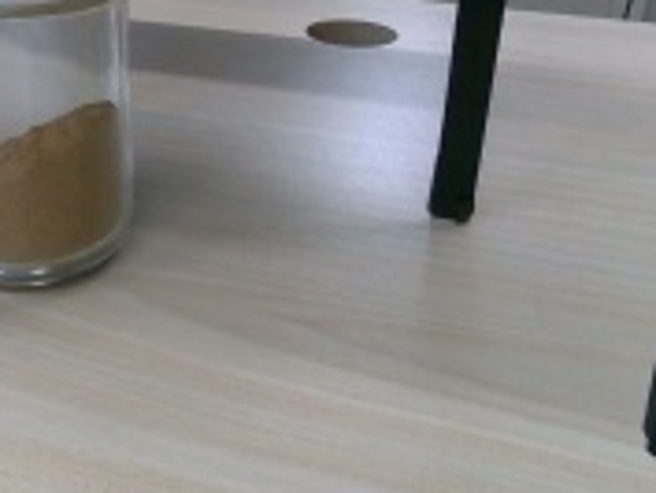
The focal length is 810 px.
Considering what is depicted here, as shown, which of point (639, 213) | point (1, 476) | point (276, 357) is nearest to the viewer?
point (1, 476)

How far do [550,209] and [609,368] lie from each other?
10.4cm

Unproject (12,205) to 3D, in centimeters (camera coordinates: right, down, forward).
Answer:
(-9.5, -1.2, 23.2)

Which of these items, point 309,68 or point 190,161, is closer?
point 190,161

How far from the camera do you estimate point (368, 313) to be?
26.5 centimetres

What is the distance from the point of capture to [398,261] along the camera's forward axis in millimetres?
297

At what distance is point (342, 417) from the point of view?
0.222 meters

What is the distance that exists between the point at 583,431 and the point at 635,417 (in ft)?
0.057

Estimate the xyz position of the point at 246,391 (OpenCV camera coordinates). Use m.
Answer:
(-0.023, 0.041, 0.226)

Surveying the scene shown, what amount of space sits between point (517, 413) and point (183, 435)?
0.092 m

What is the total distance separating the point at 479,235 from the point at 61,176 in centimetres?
16.2

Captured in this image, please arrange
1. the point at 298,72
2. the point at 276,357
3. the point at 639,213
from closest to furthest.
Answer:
1. the point at 276,357
2. the point at 639,213
3. the point at 298,72

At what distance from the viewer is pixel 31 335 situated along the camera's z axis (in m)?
0.234

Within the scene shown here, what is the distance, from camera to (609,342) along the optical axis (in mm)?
265

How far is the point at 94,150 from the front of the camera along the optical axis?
0.779 feet

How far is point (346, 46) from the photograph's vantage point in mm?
509

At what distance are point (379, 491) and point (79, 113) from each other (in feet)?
0.436

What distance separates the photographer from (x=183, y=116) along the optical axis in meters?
0.397

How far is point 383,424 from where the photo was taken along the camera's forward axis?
22.2 centimetres

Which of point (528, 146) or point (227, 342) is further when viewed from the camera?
point (528, 146)

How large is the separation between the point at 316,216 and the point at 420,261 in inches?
1.82

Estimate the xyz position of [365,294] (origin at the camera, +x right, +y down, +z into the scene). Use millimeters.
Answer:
(11, 16, 275)

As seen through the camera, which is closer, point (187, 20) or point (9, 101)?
point (9, 101)
